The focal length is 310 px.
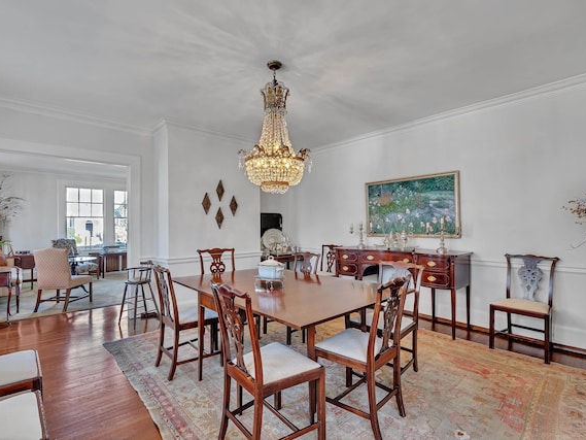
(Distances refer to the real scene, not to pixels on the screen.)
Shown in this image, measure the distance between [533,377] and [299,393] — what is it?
1967mm

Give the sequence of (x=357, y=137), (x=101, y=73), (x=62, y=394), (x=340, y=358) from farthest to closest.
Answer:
(x=357, y=137)
(x=101, y=73)
(x=62, y=394)
(x=340, y=358)

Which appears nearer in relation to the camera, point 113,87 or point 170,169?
point 113,87

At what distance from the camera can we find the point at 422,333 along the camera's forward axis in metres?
3.69

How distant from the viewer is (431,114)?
4.09 metres

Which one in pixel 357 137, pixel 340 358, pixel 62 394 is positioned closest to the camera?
pixel 340 358

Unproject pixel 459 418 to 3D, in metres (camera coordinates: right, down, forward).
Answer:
(1.09, 1.30, 2.07)

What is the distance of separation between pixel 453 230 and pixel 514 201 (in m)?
0.72

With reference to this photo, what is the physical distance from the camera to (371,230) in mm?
4868

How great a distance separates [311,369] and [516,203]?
3142 mm

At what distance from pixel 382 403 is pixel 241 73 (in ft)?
9.40

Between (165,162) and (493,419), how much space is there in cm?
436

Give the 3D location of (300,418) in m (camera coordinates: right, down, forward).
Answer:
(0.05, 1.31, 2.05)

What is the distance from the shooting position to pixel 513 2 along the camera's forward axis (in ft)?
6.69

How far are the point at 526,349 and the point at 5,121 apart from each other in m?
6.16

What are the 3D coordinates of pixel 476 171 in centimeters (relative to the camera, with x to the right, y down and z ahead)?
(222, -59, 383)

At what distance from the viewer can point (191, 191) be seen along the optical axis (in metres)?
4.45

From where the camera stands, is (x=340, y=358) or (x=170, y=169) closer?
(x=340, y=358)

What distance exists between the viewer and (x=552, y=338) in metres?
3.30

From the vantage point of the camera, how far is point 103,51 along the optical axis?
2.48m

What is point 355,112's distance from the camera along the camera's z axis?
157 inches

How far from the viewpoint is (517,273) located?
3512 mm

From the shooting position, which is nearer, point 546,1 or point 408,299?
point 546,1
